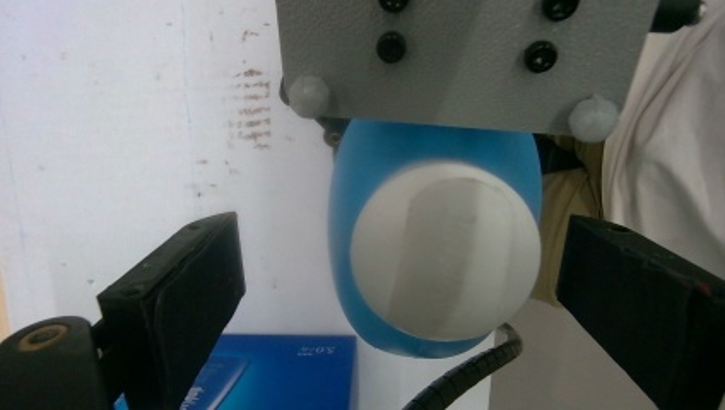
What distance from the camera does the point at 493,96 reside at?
0.072 m

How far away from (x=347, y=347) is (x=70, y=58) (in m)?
0.372

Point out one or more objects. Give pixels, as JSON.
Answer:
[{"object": "cap", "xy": [445, 251]}]

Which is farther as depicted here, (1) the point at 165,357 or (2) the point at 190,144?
(2) the point at 190,144

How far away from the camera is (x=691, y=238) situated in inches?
14.63

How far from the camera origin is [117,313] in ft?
0.201

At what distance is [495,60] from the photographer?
0.227 feet

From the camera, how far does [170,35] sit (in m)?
0.333

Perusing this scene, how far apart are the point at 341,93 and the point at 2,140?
430mm

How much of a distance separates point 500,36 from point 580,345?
1220mm

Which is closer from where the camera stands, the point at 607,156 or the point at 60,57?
the point at 60,57

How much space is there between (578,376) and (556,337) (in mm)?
142

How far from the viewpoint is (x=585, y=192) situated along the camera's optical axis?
0.468 m

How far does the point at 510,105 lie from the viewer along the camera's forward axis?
7.3 cm

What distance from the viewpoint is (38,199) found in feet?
1.190

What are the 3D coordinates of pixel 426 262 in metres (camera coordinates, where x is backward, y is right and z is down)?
(-0.083, 0.014, 0.013)

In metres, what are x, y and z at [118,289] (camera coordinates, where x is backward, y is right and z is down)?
(-0.063, -0.042, 0.014)

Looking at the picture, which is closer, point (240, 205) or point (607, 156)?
point (240, 205)
